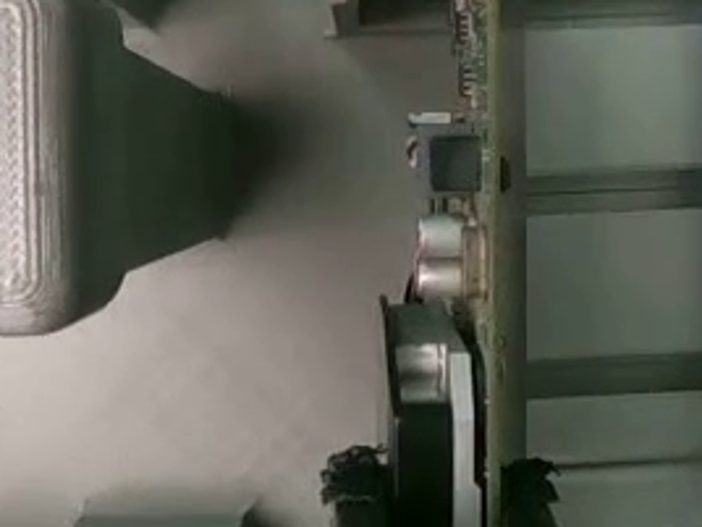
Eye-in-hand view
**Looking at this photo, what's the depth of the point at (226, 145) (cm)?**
21.4 cm

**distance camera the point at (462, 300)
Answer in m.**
0.156 m

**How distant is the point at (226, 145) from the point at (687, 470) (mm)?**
122 mm

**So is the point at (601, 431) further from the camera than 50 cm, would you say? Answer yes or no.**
No

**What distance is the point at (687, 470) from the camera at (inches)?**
8.9 in

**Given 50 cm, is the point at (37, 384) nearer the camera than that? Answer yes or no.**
Yes

